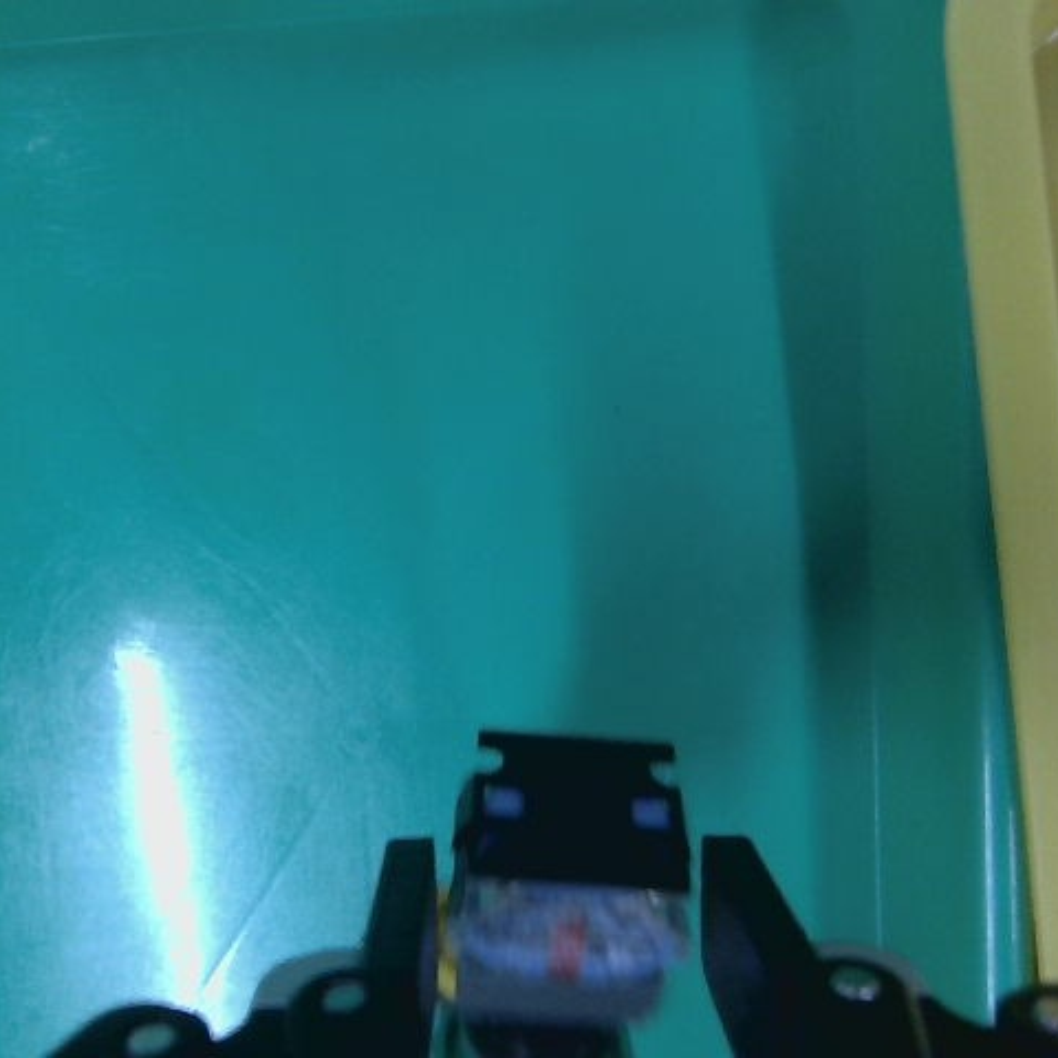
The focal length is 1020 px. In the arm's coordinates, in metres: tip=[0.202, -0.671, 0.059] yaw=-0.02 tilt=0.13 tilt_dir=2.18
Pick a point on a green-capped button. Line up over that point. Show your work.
Green-capped button: at (565, 904)
Where the gripper would land: (569, 905)
Offset right in the picture ~ 0.000 m
Offset up in the picture ~ 0.010 m
Picture right, in the arm's axes = (cos(yaw), sin(yaw)) = (cos(-0.02), sin(-0.02)) = (1.000, -0.020)
Picture up, in the arm's axes = (-sin(yaw), cos(yaw)) = (0.020, 1.000)
Move = offset right * picture right + offset up * picture up = 0.000 * (1.000, -0.020) + 0.010 * (0.020, 1.000) = (0.000, 0.010) m
Target = tip + move = (0.202, -0.671) + (0.000, 0.010) = (0.202, -0.661) m
Length of the move = sqrt(0.000**2 + 0.010**2) = 0.010 m
Lined up already (within 0.02 m)? 0.010 < 0.02, so yes
